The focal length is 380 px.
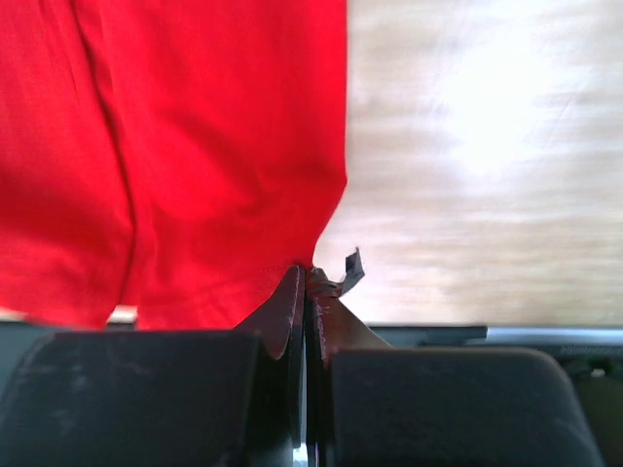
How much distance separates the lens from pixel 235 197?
0.201 metres

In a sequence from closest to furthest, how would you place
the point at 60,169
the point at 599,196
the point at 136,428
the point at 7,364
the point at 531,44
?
the point at 136,428
the point at 531,44
the point at 599,196
the point at 60,169
the point at 7,364

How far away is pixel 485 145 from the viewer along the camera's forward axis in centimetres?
18.3

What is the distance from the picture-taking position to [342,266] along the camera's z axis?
222 mm

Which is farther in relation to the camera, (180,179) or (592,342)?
(592,342)

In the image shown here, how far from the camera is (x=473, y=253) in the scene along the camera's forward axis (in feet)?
0.682

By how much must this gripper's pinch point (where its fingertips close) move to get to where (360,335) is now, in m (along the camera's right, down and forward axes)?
(0.013, 0.005, -0.065)

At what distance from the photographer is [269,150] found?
192 mm

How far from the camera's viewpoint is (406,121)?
18.3 cm

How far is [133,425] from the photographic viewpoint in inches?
1.16

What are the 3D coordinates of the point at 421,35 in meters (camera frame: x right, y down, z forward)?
(0.048, -0.087, 0.167)

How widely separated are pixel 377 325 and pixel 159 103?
0.573ft

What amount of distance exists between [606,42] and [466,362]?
0.191 meters

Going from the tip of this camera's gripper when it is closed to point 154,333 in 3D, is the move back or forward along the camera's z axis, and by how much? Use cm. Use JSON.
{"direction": "back", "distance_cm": 11.4}

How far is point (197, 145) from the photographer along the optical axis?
19.3 cm

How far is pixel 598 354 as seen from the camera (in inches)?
8.63

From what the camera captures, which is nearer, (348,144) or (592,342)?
(348,144)

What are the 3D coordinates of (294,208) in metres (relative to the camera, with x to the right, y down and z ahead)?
(-0.010, -0.013, 0.200)

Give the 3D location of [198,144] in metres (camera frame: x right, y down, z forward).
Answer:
(-0.058, -0.045, 0.192)

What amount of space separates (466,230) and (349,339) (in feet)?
0.471

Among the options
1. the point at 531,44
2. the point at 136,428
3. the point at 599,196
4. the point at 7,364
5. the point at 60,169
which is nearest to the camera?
the point at 136,428

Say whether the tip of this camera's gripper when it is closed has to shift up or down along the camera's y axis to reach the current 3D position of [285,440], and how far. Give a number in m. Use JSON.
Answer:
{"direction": "down", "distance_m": 0.019}

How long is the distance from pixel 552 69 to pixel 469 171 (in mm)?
55

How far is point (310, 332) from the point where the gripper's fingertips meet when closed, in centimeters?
6.0

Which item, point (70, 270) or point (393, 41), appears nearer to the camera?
point (393, 41)

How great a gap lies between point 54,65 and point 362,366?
0.228 metres

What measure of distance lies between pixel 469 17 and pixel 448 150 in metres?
0.058
